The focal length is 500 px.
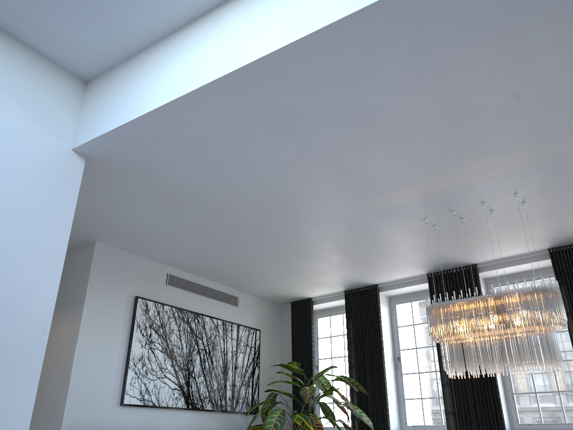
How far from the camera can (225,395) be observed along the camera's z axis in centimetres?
713

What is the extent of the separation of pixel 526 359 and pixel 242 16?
3.66 m

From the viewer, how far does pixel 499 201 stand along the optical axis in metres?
5.00

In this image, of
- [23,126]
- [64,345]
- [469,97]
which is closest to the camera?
[469,97]

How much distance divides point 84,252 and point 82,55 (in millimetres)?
2794

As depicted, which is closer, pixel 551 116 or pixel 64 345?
pixel 551 116

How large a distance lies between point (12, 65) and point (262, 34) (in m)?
2.09

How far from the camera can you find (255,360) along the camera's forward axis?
788 cm

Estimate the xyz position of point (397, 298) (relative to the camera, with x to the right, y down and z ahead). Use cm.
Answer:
(176, 163, 784)

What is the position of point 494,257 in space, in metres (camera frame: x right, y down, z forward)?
(2.74, 0.82, 6.52)

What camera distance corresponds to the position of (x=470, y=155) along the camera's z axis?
13.8ft

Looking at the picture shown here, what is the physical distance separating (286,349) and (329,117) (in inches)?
227

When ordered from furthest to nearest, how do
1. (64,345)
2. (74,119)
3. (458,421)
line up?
(458,421)
(64,345)
(74,119)

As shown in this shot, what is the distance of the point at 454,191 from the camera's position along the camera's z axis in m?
4.81

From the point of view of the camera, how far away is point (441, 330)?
4.92 m

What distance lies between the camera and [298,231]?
574cm

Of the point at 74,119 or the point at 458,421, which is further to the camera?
the point at 458,421

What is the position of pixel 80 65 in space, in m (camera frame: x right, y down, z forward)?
(-1.76, -1.10, 4.23)

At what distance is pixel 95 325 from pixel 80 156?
2428 mm

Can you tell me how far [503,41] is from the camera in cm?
300

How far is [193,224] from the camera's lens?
557 cm

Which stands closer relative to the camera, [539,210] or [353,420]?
[539,210]

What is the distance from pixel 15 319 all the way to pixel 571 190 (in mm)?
4887
